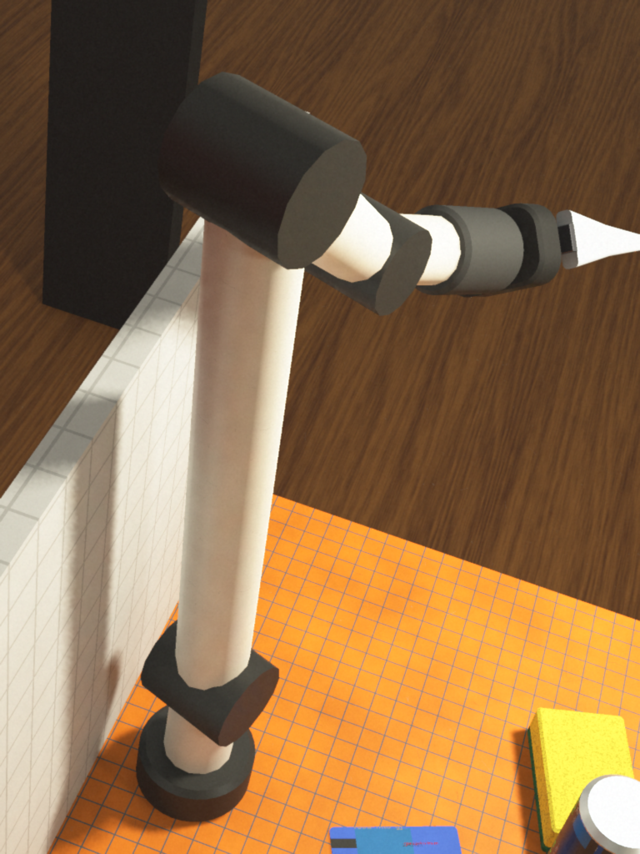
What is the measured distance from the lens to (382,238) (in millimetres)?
731

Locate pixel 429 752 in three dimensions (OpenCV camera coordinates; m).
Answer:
(0.076, 0.225, 0.930)

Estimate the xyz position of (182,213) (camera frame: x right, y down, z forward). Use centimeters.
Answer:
(-22.1, -34.1, 216.0)

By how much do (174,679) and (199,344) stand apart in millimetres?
268

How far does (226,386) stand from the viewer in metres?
0.60

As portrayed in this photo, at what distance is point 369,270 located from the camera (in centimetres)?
75.2

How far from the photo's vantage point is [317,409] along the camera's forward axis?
2.23 meters

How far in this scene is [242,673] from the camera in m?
0.79

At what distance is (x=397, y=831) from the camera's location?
0.88m

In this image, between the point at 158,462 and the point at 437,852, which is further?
the point at 437,852

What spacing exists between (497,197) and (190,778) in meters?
2.12

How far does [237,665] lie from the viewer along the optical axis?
77.5cm

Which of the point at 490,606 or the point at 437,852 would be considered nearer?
the point at 437,852

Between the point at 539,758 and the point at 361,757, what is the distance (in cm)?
12.1

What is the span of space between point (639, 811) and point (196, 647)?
0.27 metres

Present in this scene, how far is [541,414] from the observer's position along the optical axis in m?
2.32

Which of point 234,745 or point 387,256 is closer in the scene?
point 387,256

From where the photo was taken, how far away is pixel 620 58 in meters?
3.35

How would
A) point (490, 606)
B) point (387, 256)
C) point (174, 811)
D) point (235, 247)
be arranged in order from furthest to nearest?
point (490, 606) > point (174, 811) > point (387, 256) > point (235, 247)

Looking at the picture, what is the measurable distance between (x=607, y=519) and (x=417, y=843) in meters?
1.35

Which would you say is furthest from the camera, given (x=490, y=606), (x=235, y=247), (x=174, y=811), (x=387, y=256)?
(x=490, y=606)

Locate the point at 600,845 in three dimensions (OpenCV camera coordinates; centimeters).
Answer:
(15.6, 23.3, 75.0)

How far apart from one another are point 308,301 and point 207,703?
170.4 centimetres
